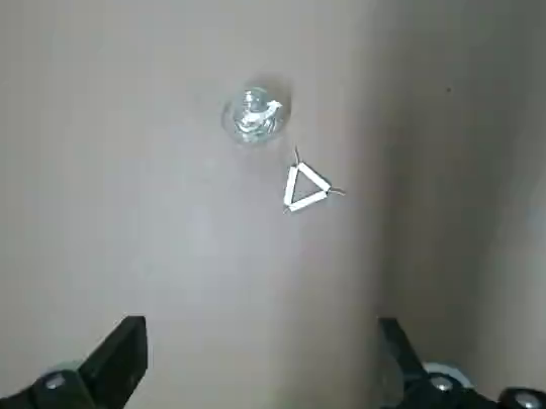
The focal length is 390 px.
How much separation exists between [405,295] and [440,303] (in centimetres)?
5.5

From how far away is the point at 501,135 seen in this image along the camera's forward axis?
53.9 cm

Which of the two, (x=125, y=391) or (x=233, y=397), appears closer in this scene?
(x=125, y=391)

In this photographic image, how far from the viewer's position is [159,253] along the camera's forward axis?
61.3 cm

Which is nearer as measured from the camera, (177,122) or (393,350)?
(393,350)

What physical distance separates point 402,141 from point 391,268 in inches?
7.51

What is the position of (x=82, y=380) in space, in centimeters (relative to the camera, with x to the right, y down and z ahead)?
(-5.1, 4.7, 10.6)

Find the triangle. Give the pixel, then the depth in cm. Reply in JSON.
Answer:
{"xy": [293, 186], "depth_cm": 57.5}

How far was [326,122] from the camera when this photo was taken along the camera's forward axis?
1.811 ft

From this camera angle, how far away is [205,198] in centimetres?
58.8

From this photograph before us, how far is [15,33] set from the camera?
0.556m

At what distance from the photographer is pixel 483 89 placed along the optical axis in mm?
527

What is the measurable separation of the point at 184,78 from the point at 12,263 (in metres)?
0.405

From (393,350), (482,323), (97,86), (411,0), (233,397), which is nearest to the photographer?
(393,350)

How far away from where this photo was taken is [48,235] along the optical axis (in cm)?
61.9

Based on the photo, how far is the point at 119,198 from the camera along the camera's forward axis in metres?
0.598

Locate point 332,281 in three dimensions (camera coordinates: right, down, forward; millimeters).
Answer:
(91, 118, 603)

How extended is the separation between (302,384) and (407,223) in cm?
31.5
